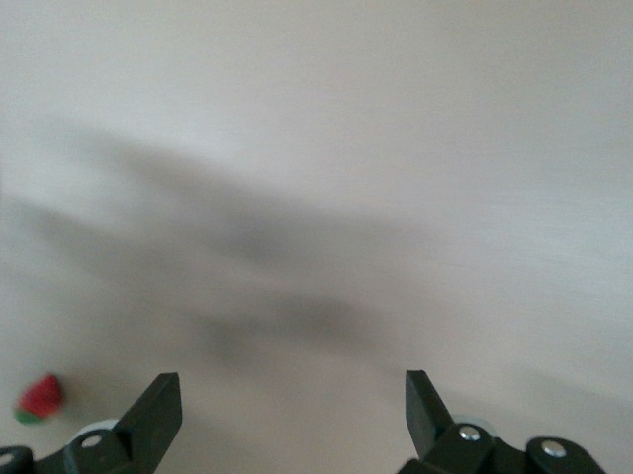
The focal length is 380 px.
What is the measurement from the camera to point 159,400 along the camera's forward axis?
130mm

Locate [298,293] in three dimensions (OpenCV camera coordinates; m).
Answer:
(-0.015, 0.039, 0.268)

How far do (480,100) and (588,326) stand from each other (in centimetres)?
14.7

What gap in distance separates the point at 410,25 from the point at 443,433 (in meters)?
0.236

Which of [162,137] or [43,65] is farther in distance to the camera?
[43,65]

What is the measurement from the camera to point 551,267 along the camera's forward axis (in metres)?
0.222

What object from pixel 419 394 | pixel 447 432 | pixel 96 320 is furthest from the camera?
pixel 96 320

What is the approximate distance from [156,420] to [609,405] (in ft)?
0.778

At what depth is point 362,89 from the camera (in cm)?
25.3

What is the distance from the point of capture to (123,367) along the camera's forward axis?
308mm

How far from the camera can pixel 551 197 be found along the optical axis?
221 mm

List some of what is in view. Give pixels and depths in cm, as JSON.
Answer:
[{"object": "strawberry", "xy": [40, 397], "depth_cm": 31.9}]

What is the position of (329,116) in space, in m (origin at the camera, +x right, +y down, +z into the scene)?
(0.007, -0.083, 0.259)

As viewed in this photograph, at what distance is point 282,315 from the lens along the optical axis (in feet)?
0.889

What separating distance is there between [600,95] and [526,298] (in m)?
0.122

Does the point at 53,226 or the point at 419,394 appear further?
the point at 53,226

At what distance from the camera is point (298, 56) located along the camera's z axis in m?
0.266

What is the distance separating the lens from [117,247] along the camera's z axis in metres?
0.308
